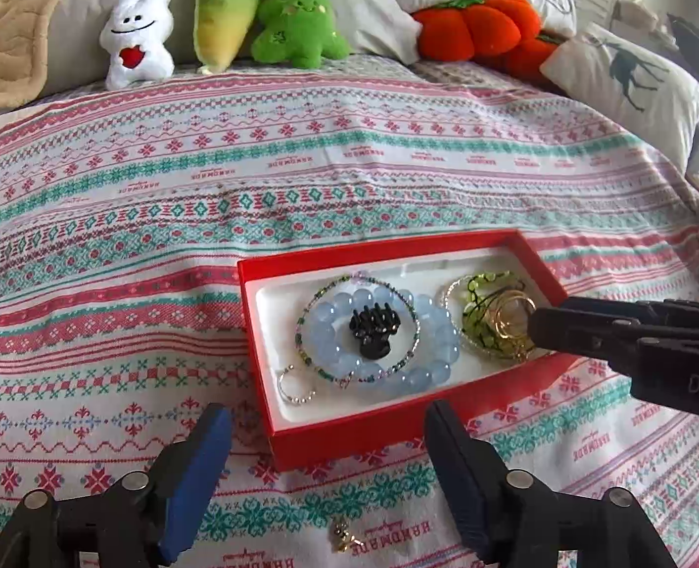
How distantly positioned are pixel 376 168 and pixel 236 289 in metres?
0.18

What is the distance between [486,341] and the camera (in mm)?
188

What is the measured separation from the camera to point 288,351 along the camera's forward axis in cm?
17.2

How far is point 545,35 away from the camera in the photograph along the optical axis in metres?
0.74

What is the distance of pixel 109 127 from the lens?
1.031 feet

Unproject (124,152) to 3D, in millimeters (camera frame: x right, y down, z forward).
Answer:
(-228, -140, 306)

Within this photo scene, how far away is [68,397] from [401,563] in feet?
0.65

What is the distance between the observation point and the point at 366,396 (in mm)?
158

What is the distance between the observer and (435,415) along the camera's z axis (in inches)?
3.92

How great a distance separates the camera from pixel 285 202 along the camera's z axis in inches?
10.81

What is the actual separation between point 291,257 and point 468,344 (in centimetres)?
10.5

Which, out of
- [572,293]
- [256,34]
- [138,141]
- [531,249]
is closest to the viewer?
[531,249]

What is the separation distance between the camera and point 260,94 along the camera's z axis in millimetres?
369

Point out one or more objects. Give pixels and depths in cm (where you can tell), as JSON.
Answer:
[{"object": "small silver hoop", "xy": [296, 385]}, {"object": "green bracelet", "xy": [477, 315]}, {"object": "blue bead bracelet", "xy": [435, 370]}, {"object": "orange pumpkin cushion", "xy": [474, 28], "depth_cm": 62.5}, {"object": "red box", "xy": [331, 446], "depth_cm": 14.9}]

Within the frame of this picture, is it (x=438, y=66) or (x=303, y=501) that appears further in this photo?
(x=438, y=66)

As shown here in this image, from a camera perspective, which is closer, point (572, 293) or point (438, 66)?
point (572, 293)

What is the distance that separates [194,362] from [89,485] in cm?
9.2

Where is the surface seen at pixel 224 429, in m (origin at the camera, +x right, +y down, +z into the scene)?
(-0.037, 0.043, 0.098)
